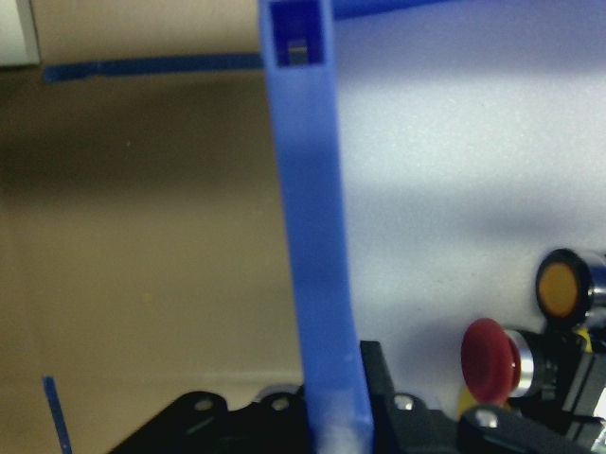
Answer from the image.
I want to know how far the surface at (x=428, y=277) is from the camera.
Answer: about 33.2 cm
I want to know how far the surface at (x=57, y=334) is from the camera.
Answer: about 35.3 cm
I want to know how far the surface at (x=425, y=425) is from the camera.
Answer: about 10.4 cm
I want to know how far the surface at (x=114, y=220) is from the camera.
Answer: about 32.1 cm
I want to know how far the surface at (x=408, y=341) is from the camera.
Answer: about 34.9 cm
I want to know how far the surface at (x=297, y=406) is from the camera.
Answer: about 11.4 cm
